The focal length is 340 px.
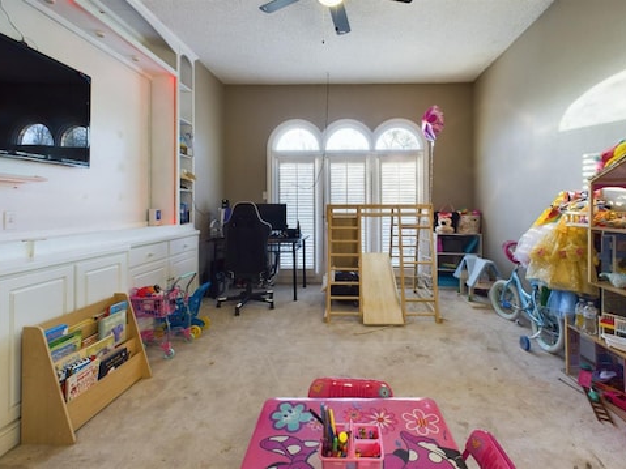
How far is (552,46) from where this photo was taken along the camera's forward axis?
292cm

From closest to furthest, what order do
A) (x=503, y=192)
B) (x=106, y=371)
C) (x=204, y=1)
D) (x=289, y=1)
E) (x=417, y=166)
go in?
(x=106, y=371) < (x=289, y=1) < (x=204, y=1) < (x=503, y=192) < (x=417, y=166)

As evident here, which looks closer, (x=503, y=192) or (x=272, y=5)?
(x=272, y=5)

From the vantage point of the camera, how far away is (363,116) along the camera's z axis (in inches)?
201

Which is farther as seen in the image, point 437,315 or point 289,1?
point 437,315

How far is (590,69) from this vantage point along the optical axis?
2.43 meters

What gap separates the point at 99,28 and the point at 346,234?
284 cm

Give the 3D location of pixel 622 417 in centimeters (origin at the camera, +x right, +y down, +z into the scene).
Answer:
(171, 101, 170)

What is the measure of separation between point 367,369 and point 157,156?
309 cm

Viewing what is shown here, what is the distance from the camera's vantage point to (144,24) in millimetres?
3484

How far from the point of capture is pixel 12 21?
2.27m

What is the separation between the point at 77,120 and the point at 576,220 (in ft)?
12.0

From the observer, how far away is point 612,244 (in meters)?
1.96

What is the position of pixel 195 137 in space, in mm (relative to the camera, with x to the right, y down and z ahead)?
(-1463, -1223, 4392)

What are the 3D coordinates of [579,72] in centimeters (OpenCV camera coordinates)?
(218, -132, 255)

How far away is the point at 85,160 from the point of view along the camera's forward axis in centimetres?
280

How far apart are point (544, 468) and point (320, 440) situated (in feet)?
3.73

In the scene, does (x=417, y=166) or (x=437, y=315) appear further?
(x=417, y=166)

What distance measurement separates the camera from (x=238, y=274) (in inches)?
153

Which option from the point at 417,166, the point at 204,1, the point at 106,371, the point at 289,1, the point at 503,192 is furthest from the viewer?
the point at 417,166

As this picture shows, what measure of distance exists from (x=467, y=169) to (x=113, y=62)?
4557 mm

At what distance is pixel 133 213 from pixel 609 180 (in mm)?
3968

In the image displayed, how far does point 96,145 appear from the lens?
3018mm
